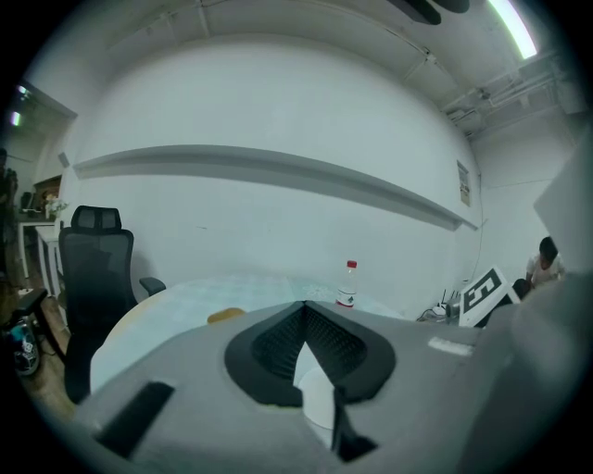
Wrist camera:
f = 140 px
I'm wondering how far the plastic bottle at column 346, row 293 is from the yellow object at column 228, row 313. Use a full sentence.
The actual distance between the yellow object at column 228, row 313 and the plastic bottle at column 346, row 293 is close to 37.4cm.

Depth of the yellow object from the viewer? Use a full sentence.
Measured from the camera, the yellow object is 36.5cm away.

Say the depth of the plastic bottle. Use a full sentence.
Along the camera's viewing axis, the plastic bottle is 41.8cm out.

